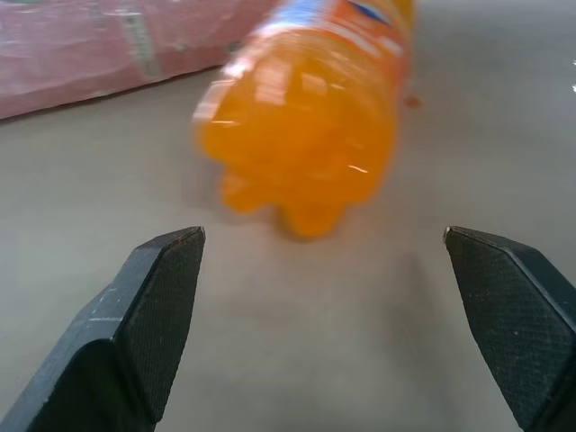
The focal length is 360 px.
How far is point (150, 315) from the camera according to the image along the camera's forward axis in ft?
0.218

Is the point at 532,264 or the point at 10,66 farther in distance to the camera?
the point at 10,66

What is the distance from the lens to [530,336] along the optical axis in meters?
0.065

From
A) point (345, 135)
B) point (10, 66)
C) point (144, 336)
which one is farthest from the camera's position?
point (10, 66)

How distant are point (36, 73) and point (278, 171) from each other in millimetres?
135

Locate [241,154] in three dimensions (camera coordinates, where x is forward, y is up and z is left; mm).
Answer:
(107, 19, 14)

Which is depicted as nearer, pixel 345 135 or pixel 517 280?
pixel 517 280

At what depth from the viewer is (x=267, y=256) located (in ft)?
0.390

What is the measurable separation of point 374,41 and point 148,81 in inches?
4.65

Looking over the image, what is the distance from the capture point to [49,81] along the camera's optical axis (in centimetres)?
16.3

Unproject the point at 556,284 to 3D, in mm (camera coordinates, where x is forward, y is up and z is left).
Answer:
(65, -13, -50)

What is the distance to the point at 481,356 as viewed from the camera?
86 mm

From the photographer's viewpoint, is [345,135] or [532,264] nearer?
[532,264]

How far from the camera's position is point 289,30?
107 millimetres

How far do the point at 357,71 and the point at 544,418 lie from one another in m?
0.093

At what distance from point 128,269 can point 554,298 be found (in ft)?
0.261

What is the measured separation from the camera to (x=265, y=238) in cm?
12.3

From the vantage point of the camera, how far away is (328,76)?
98mm

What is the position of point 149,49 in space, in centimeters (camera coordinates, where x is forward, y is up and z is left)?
(17.2, 8.3, 6.8)

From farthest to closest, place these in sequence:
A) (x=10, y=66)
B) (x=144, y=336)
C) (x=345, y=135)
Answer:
1. (x=10, y=66)
2. (x=345, y=135)
3. (x=144, y=336)

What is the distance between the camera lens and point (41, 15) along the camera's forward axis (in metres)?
0.146

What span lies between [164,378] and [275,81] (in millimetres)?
79

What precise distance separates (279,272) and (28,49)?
0.148 meters
